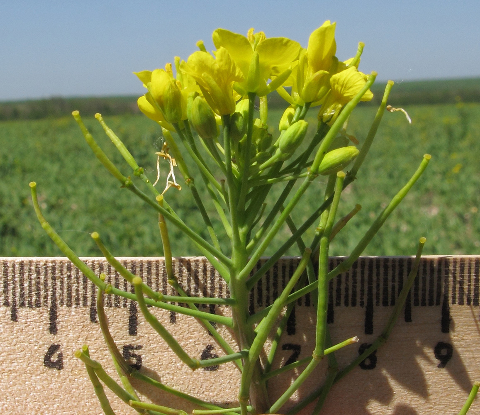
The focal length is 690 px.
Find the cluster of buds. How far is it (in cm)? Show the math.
Pixel: (257, 76)
Opposite edges: (140, 97), (370, 91)
Span in pixels = √((370 - 140)² + (97 - 91)²) = 230 px
Physical span ≈ 3.0 cm
Depth = focal length · physical span / span in pixels = 690 · 3.0 / 230 = 9.0 cm
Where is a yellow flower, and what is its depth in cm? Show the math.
Pixel: (259, 59)
Opposite edges: (212, 36), (290, 73)
Span in pixels = √((290 - 212)² + (73 - 36)²) = 86 px
Physical span ≈ 1.1 cm
Depth = focal length · physical span / span in pixels = 690 · 1.1 / 86 = 8.8 cm
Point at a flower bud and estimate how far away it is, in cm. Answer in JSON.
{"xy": [166, 95], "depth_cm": 8.8}
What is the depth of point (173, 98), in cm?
8.8
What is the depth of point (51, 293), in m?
0.118
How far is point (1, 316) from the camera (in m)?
0.117
